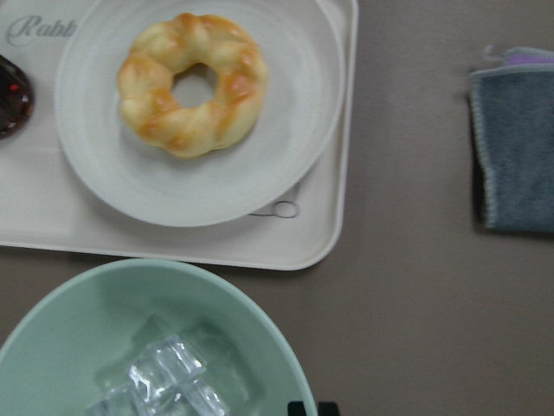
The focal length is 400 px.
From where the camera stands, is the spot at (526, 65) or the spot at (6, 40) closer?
The spot at (526, 65)

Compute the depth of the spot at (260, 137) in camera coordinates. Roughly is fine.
287 mm

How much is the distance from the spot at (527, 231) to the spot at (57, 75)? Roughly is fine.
340 mm

